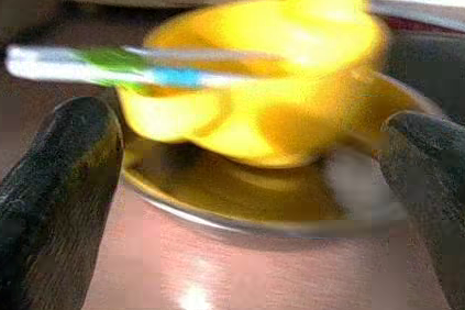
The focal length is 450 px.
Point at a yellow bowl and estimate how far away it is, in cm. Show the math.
Position in the image: (278, 120)
Endpoints: (122, 108), (379, 65)
Size in pixels = sqrt((379 - 122)^2 + (108 - 65)^2) = 261 px
True size ≈ 10.5 cm
Distance from the camera = focal length * true size / size in pixels = 450 * 10.5 / 261 = 18.1 cm
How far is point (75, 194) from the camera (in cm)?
7.2
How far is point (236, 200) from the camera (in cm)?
18.5
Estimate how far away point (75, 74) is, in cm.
14.7
